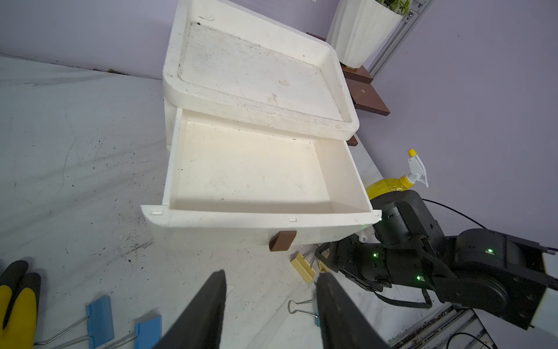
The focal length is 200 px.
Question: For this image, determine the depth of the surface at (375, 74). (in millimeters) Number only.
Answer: 741

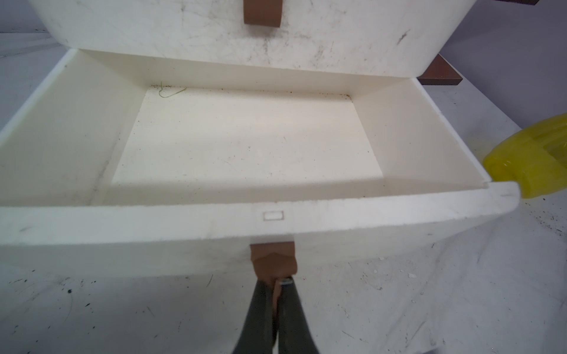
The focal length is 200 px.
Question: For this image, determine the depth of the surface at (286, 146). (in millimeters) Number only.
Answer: 183

